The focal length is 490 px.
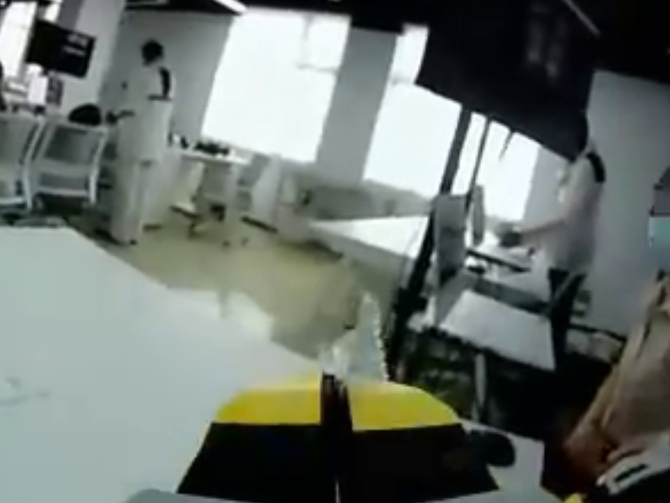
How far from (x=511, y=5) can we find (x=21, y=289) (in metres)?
1.036

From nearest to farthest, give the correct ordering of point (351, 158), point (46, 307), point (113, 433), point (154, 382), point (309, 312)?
point (113, 433)
point (154, 382)
point (46, 307)
point (309, 312)
point (351, 158)

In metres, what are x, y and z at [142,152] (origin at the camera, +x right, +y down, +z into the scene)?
(-1.440, -0.698, 3.367)

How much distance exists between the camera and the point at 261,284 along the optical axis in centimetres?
368.2

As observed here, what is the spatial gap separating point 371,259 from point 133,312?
146.4 centimetres

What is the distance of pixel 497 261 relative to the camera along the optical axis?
5.564 ft

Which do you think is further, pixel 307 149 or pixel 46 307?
pixel 307 149

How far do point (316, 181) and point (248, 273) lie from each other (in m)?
1.677

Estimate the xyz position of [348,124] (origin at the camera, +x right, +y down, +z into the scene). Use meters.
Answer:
(0.149, -1.361, 5.087)

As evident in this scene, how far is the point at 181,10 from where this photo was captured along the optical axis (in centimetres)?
569.0

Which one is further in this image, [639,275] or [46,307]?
[639,275]

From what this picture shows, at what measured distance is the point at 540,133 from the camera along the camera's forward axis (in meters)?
0.950

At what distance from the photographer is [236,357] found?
0.794 metres

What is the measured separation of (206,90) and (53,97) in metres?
2.608

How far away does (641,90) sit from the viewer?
12.858 feet

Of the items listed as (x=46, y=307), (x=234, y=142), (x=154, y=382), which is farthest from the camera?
(x=234, y=142)

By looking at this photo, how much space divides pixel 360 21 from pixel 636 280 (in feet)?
13.328

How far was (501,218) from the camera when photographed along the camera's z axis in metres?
4.508

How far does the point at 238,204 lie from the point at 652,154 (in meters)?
4.126

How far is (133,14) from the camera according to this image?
19.343 feet

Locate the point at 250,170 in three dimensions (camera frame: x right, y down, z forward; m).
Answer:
(-0.851, -0.801, 4.762)

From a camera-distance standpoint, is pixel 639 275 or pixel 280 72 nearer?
pixel 639 275

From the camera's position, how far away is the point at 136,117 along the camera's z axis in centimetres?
326.3
